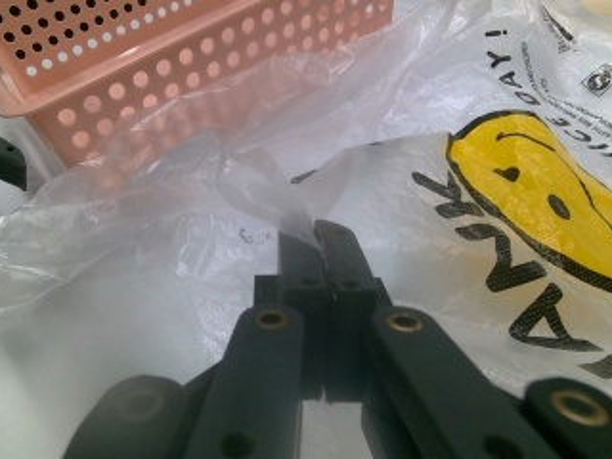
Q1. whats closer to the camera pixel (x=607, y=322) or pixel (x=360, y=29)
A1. Pixel (x=607, y=322).

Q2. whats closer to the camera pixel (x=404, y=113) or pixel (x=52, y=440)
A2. Pixel (x=52, y=440).

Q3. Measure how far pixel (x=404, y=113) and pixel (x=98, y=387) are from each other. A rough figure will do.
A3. 24 cm.

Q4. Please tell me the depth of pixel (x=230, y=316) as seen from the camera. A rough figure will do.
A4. 20 cm.

